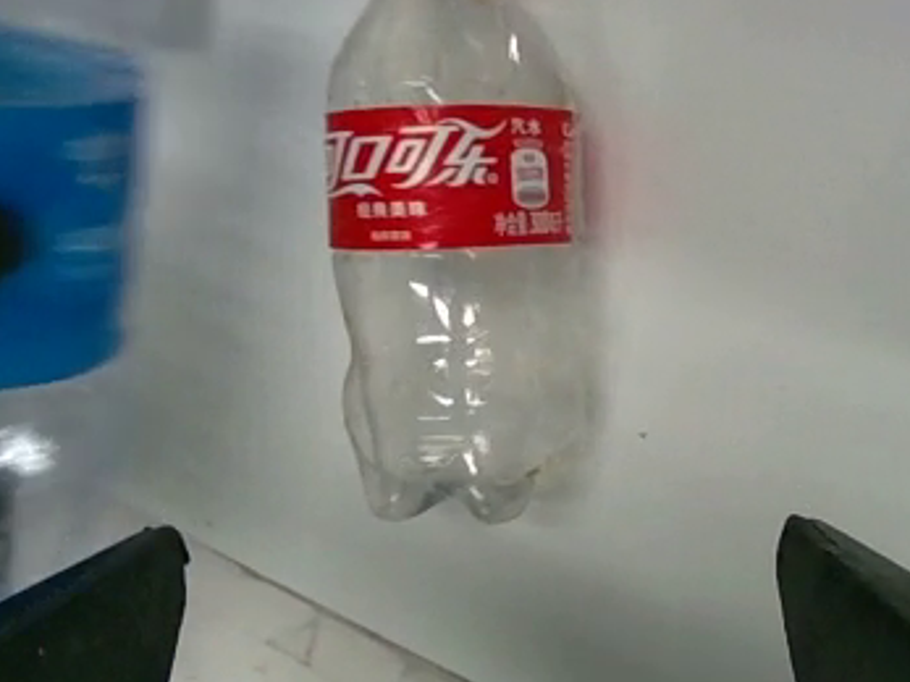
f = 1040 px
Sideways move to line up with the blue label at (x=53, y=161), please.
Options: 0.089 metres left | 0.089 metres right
0.089 metres left
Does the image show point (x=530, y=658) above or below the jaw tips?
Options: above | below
below
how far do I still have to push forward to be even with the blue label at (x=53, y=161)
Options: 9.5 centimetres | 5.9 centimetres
9.5 centimetres
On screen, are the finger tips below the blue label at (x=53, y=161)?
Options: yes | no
yes
